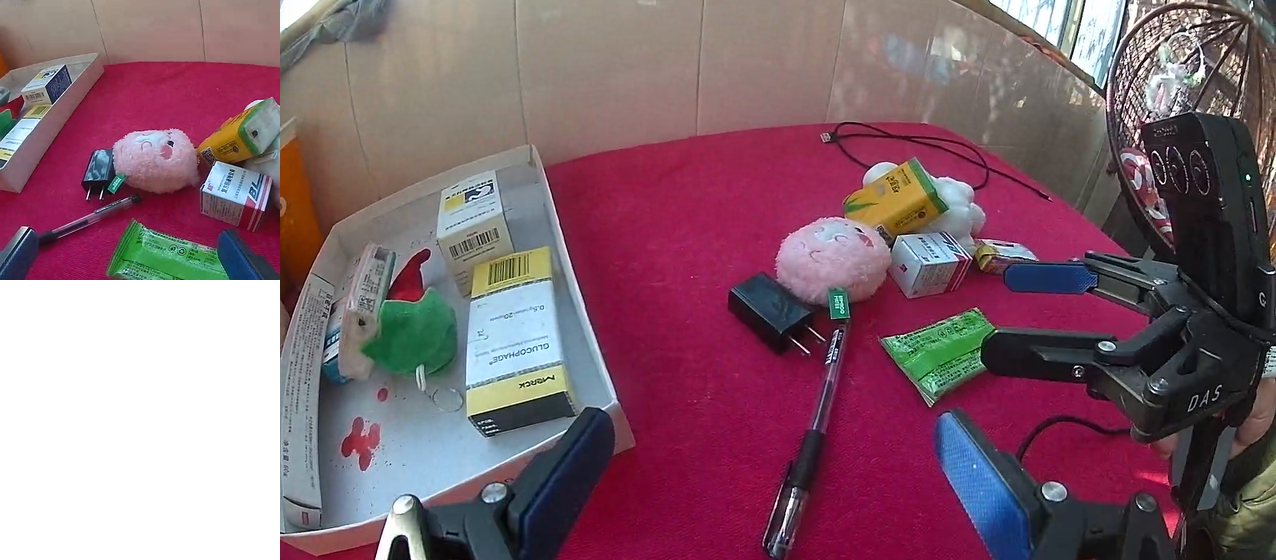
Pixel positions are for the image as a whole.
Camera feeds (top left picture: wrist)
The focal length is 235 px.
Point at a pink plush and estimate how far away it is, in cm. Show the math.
Location: (153, 159)
Edge pixels: (113, 165), (197, 158)
Apparent size = sqrt((197 - 113)^2 + (165 - 158)^2) = 84 px
True size ≈ 7.0 cm
Distance from the camera = focal length * true size / apparent size = 235 * 7.0 / 84 = 19.6 cm
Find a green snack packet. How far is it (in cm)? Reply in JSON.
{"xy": [168, 270], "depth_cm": 14.5}
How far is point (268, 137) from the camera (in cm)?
14.3
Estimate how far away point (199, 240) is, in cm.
16.7
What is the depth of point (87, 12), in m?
0.380
